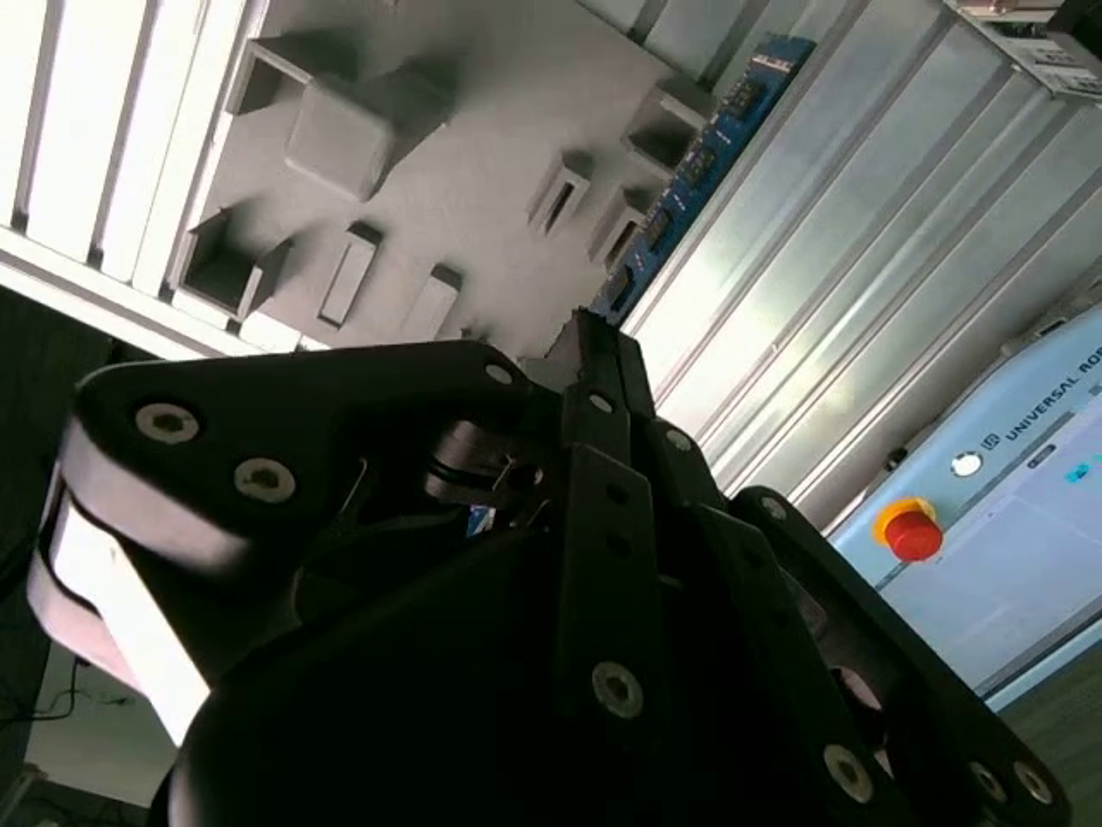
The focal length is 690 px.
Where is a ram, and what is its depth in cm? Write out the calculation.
Location: (689, 173)
Edge pixels: (606, 315), (792, 37)
Span in pixels = √((792 − 606)² + (315 − 37)²) = 334 px
Real span ≈ 8.6 cm
Depth = focal length × real span ÷ span in pixels = 690 × 8.6 ÷ 334 = 17.8 cm
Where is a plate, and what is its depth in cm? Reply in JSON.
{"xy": [448, 154], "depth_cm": 33.6}
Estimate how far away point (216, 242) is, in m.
0.351
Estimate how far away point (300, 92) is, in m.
0.321
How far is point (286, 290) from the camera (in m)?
0.375
